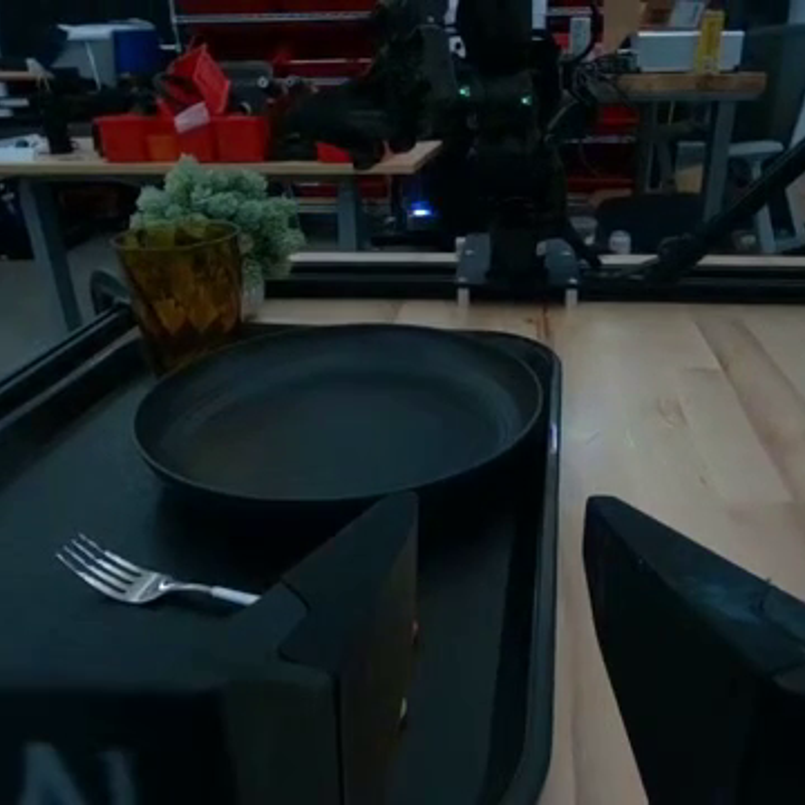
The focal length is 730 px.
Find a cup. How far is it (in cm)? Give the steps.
Position in the image: (182, 260)
Opposite edges: (132, 306), (241, 274)
Apparent size = sqrt((241 - 132)**2 + (306 - 274)**2) = 114 px
Actual size ~ 8.5 cm
Depth = focal length * actual size / apparent size = 730 * 8.5 / 114 = 54.4 cm
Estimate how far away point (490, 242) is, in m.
0.73
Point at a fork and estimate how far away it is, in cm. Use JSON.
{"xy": [108, 571], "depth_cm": 35.5}
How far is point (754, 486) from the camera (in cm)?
41.9
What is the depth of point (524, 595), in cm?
33.6
